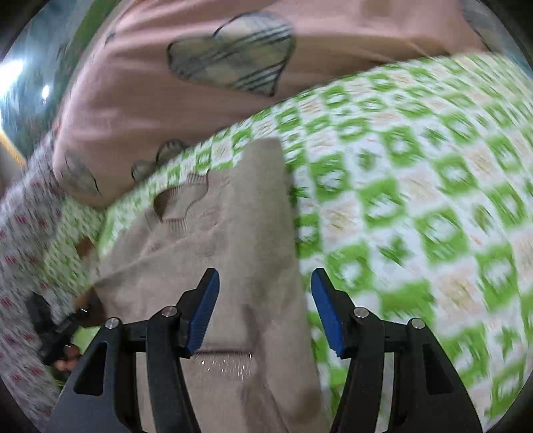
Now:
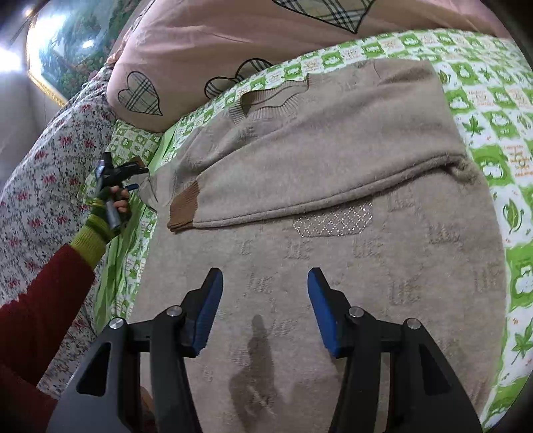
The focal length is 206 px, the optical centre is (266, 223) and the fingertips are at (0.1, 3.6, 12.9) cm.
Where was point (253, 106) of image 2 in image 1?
[167, 206]
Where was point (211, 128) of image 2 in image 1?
[131, 235]
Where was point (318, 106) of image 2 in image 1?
[212, 222]
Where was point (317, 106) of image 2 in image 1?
[212, 221]
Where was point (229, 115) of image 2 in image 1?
[146, 218]
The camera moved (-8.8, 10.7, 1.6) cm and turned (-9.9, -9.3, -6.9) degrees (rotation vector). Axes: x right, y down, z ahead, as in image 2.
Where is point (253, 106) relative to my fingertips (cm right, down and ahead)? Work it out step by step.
Same point in image 1: (167, 206)
Lens distortion: too large to triangulate
Estimated depth ≈ 28.4 cm
Right of the camera ≈ -1.9 cm
Down from the camera ≈ -18.2 cm
Offset = (right, down, depth) − fingertips = (-1.9, -18.2, 28.4) − (0.1, 3.6, 12.9) = (-2.0, -21.8, 15.5) cm
Between the fingers? no
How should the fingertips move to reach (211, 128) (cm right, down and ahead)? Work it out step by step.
Same point in image 1: (131, 235)
Lens distortion: too large to triangulate
Estimated depth ≈ 29.2 cm
Right of the camera ≈ -8.6 cm
Down from the camera ≈ -14.8 cm
Offset = (right, down, depth) − fingertips = (-8.6, -14.8, 29.2) − (0.1, 3.6, 12.9) = (-8.7, -18.4, 16.3) cm
Between the fingers? no
